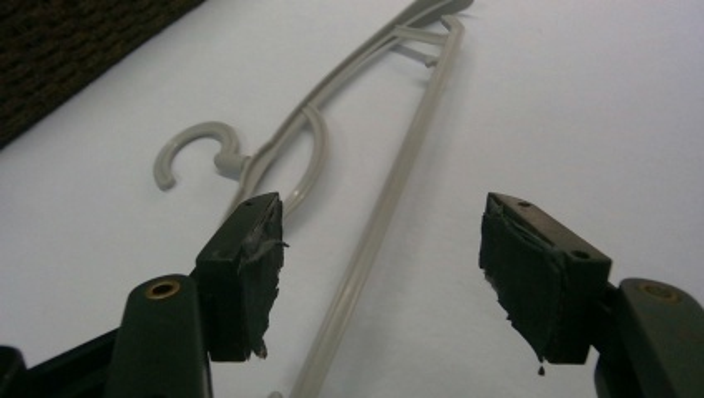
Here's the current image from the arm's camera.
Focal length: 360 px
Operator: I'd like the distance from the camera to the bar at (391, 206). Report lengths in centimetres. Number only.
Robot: 21.4
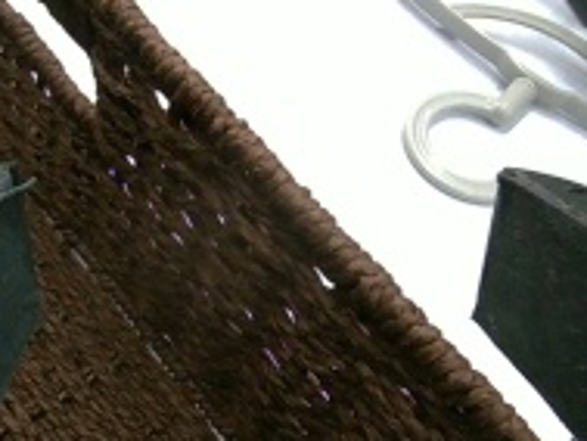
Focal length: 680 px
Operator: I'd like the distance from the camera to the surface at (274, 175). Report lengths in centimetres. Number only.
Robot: 13.5
